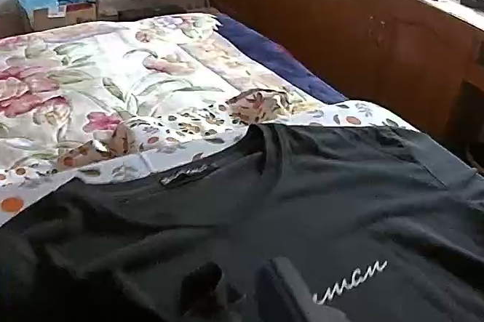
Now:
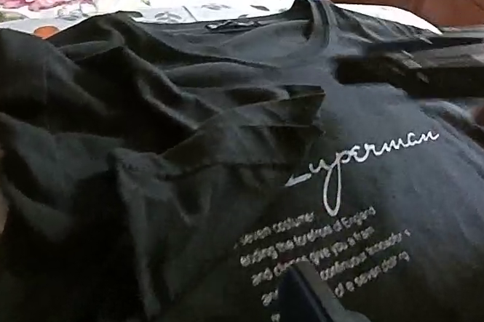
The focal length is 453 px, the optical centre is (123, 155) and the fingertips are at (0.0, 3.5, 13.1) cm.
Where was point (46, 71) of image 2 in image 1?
[8, 277]
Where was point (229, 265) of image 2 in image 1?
out of view
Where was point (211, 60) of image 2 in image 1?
[161, 230]
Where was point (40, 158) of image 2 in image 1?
out of view
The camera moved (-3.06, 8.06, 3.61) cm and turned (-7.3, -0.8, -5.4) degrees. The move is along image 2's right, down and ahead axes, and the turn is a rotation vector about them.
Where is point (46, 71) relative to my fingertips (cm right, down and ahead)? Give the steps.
Match in image 1: (8, 277)
Lens distortion: small
With the camera's turn undone = (8, 277) rotated by (7.3, 0.8, 5.4) degrees = (9, 206)
Parallax in y = 206 - 71 = 135 px
Pixels from centre = 206 - 155 = 51 px
Depth = (focal length * move down - pixels from centre * move ahead) / parallax = (453 * 8.06 - 51 * 3.61) / 135 = (3651.18 - 184.11) / 135 = 3467.07 / 135 = 25.7 cm
Right of the camera ≈ -4.5 cm
Down from the camera ≈ -4.9 cm
Offset = (right, down, depth) - fingertips = (-4.5, -4.9, 25.7) - (0.0, 3.5, 13.1) = (-4.5, -8.4, 12.6) cm
Is that point where the fingertips would close? no
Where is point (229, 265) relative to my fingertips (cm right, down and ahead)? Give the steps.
Match in image 1: out of view, so can't triangulate
Depth ≈ 18.4 cm
Right of the camera ≈ 4.5 cm
Down from the camera ≈ 4.7 cm
Offset = (right, down, depth) - fingertips = (4.5, 4.7, 18.4) - (0.0, 3.5, 13.1) = (4.5, 1.2, 5.3) cm
Is that point where the fingertips would close? no
